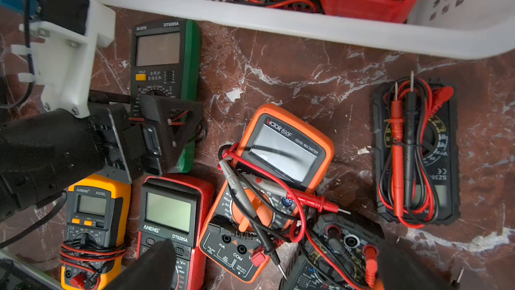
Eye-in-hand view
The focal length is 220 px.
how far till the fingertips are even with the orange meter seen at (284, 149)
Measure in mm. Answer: 106 millimetres
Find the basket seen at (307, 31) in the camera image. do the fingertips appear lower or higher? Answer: Lower
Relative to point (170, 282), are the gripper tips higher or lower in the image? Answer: Higher
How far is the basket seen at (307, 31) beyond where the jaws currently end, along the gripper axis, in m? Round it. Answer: 0.08 metres
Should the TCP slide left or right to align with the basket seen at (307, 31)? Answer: Right
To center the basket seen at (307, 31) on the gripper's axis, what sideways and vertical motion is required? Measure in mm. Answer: 19 millimetres to the right and 76 millimetres up
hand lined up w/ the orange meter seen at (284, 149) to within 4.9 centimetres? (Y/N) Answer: Y
